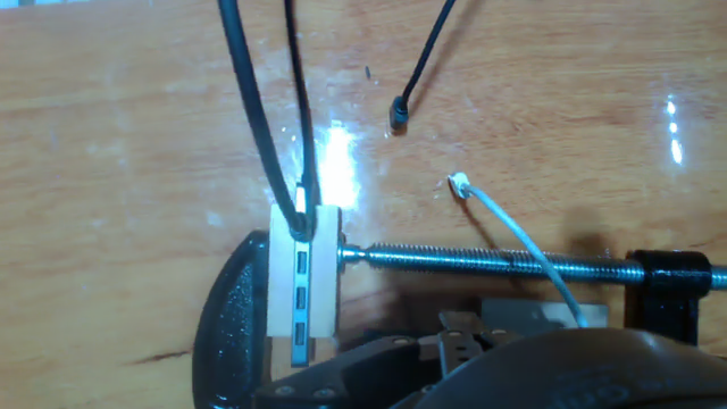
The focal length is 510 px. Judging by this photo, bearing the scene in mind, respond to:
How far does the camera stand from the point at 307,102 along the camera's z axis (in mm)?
319

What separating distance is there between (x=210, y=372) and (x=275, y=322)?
5.0 centimetres

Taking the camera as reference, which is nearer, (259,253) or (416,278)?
(259,253)

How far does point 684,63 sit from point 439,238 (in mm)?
196

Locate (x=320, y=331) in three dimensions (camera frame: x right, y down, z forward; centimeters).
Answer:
(-2.8, 7.0, 28.9)

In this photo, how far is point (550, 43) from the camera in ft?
1.08

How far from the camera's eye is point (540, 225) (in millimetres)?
323

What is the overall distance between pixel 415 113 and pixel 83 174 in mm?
205

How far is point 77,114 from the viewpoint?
312 millimetres

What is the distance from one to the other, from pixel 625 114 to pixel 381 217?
0.17 metres

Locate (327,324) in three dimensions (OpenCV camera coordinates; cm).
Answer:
(-2.4, 6.6, 28.9)

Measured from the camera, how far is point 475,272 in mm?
305

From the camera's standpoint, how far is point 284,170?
317 millimetres

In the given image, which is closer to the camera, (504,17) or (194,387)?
(194,387)

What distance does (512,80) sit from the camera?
1.072 ft

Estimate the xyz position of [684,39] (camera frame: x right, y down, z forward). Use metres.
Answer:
(0.203, -0.108, 0.333)

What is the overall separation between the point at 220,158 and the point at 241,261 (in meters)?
0.07

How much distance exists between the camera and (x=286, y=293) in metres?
0.29

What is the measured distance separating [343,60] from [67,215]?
0.19 metres

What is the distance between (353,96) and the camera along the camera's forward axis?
1.053ft

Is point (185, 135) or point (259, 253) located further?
point (185, 135)
